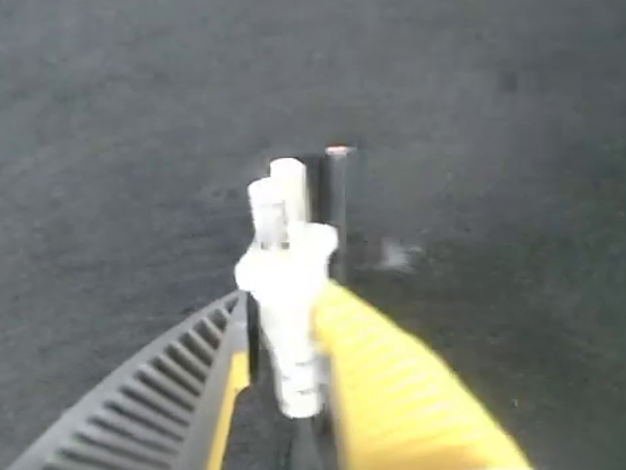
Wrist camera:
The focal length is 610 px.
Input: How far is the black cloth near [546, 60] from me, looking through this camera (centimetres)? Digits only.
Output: 11.1
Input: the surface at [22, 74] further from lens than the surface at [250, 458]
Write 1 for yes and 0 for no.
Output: 0
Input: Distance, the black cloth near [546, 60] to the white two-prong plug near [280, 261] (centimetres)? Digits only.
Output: 6.1
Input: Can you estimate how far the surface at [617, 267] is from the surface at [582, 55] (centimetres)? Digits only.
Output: 4.7
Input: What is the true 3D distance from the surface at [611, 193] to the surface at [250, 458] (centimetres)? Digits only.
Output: 10.2
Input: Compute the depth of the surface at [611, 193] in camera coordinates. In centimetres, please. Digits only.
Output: 12.4
